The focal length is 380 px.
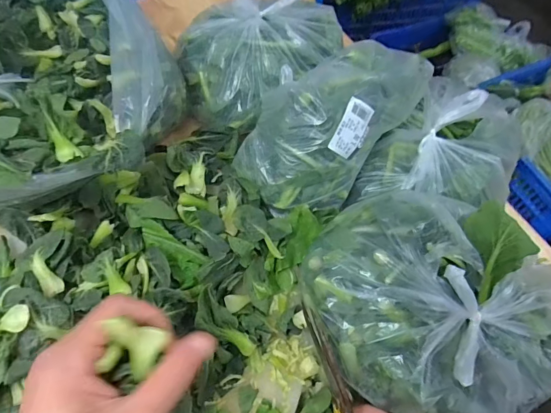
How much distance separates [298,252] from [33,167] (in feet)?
0.823

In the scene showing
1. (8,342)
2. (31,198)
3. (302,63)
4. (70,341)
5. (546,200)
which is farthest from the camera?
(546,200)

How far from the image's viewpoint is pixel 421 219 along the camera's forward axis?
1.070 ft

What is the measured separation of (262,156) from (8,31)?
336mm

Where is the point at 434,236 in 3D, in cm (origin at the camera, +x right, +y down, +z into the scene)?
(13.5, 2.5, 32.0)

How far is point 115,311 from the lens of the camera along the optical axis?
0.229m

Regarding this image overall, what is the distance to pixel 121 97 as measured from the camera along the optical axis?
35.5cm

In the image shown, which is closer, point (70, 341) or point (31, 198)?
point (70, 341)

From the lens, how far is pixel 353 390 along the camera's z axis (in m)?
0.314

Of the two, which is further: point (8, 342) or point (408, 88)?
point (408, 88)

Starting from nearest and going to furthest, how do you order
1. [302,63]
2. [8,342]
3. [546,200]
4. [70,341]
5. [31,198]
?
[70,341] < [8,342] < [31,198] < [302,63] < [546,200]

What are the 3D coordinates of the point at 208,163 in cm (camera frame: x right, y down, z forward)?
(-7.5, -4.9, 42.7)

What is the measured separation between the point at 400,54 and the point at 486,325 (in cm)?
29.7

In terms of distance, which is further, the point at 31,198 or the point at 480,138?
the point at 480,138

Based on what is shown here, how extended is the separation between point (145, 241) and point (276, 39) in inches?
11.61

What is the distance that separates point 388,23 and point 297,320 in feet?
5.065

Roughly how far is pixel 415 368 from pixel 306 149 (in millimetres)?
213

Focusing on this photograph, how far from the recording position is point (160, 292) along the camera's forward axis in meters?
0.324

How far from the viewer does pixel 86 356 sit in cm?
21.5

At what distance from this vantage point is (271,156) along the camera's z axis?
391mm

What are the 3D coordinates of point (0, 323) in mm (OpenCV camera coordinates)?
(-217, 93, 299)

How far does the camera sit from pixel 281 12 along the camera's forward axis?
508mm

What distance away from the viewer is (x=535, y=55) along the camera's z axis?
141.7 cm
